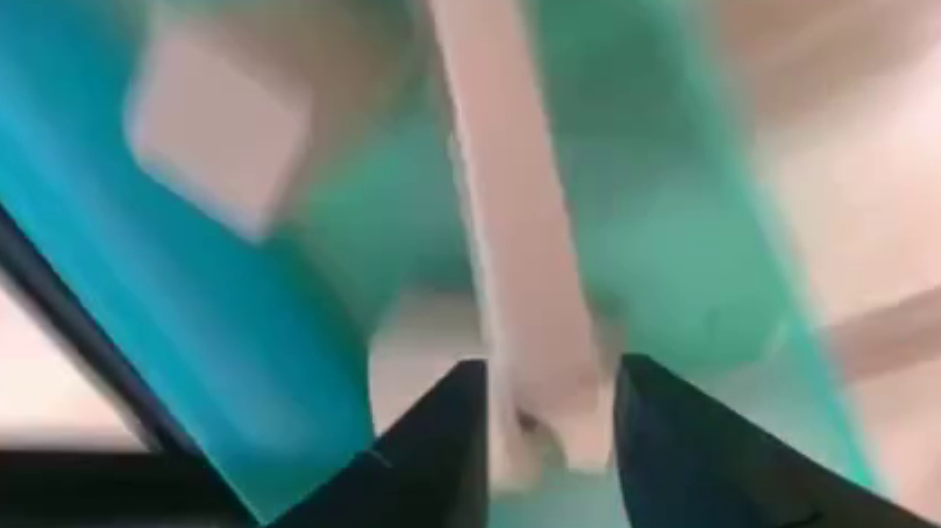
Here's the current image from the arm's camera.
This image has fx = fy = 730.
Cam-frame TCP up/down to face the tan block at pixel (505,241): up
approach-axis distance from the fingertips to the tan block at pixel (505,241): 0.4 inches
